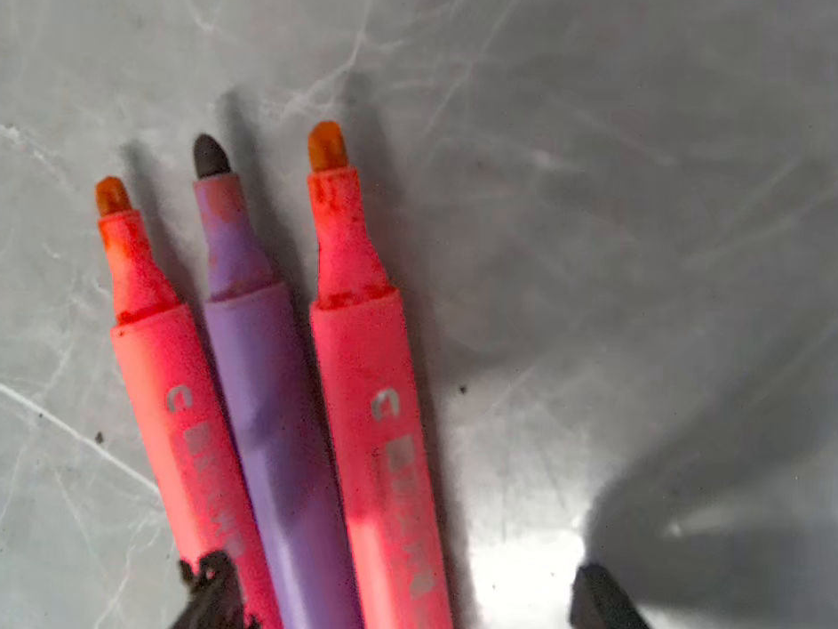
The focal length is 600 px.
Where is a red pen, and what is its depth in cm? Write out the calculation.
Pixel: (373, 423)
Endpoints: (337, 474), (426, 459)
Span in pixels = sqrt((426 - 337)^2 + (474 - 459)^2) = 90 px
Actual span ≈ 1.5 cm
Depth = focal length * actual span / span in pixels = 600 * 1.5 / 90 = 10.0 cm
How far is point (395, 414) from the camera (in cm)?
10.0
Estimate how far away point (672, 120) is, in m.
0.082
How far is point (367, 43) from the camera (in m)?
0.098
